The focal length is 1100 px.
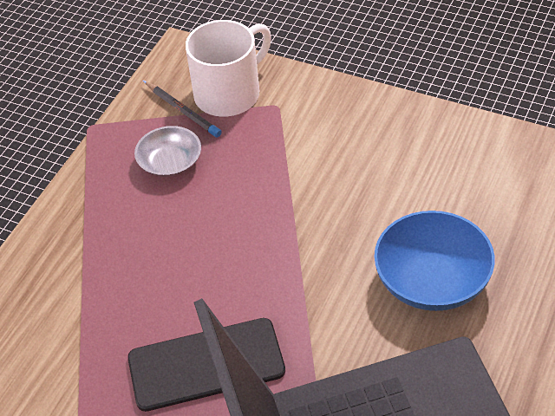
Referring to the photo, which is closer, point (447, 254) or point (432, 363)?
point (432, 363)

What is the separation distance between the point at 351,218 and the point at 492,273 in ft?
0.550

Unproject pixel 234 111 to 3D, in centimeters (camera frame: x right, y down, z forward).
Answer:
(-5.2, -11.7, 133.1)

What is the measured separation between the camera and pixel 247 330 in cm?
112.1

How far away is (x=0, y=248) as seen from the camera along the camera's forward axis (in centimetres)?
122.6

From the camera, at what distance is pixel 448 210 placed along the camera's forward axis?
1.222 metres

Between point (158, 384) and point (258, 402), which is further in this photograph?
point (158, 384)

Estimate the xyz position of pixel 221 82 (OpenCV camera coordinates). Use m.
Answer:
(-0.066, -0.147, 1.293)

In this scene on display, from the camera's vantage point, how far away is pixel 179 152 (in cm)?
129.5

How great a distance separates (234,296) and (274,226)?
103mm

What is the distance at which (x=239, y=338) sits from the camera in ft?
3.660

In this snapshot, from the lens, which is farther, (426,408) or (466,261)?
(466,261)

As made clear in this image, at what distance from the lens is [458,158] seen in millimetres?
1271

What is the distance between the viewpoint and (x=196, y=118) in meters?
1.322

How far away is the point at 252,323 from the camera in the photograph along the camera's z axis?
112.6cm

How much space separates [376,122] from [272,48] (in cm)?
110.6
